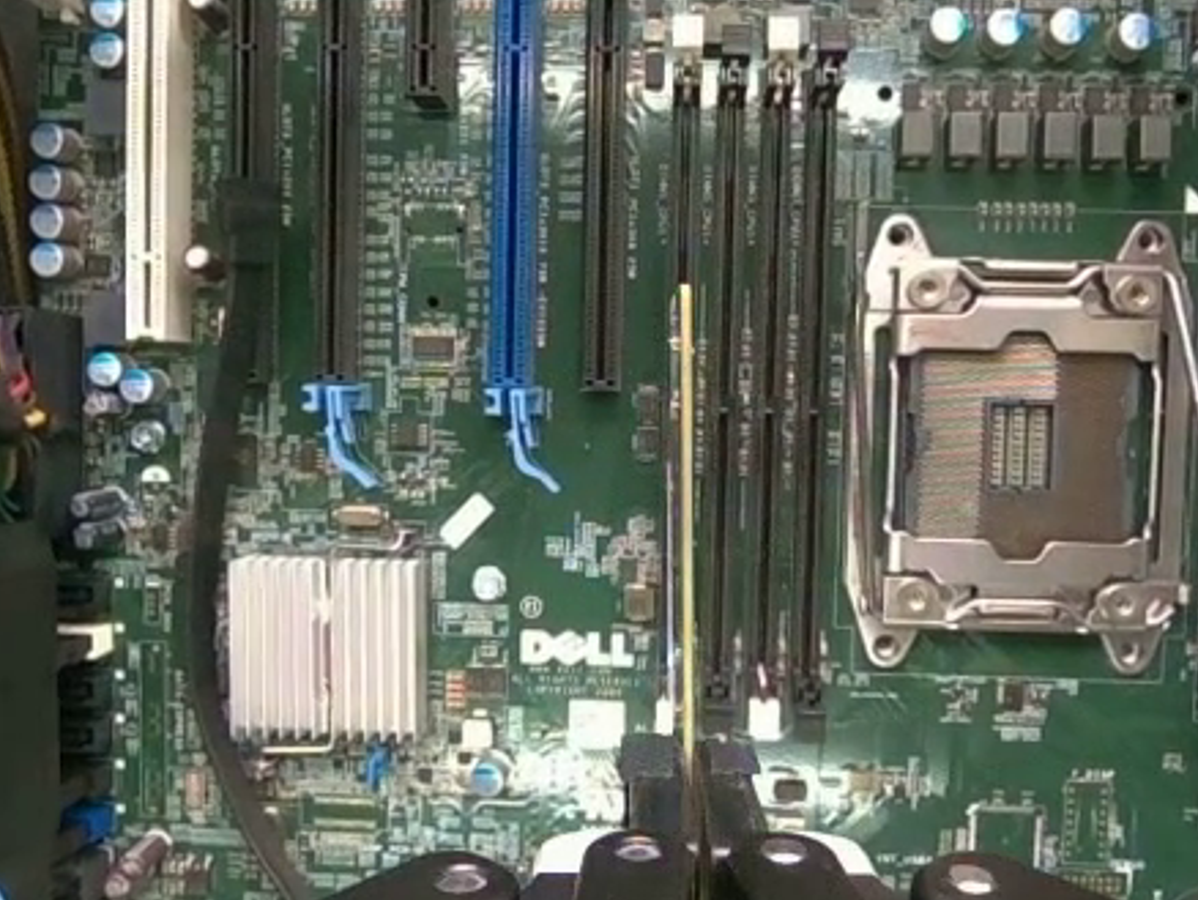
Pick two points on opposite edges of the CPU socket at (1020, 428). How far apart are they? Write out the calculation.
Real size ≈ 8.3 cm
Opposite edges: (1014, 629), (1026, 260)
Size in pixels = √((1026 - 1014)² + (629 - 260)²) = 369 px
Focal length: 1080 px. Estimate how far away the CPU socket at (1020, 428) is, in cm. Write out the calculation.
Depth = focal length · real size / size in pixels = 1080 · 8.3 / 369 = 24.3 cm
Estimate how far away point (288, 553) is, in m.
0.255
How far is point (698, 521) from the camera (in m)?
0.247
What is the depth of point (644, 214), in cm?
24.6
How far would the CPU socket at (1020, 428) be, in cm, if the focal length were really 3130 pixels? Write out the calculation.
Depth = focal length · real size / size in pixels = 3130 · 8.3 / 369 = 70.4 cm
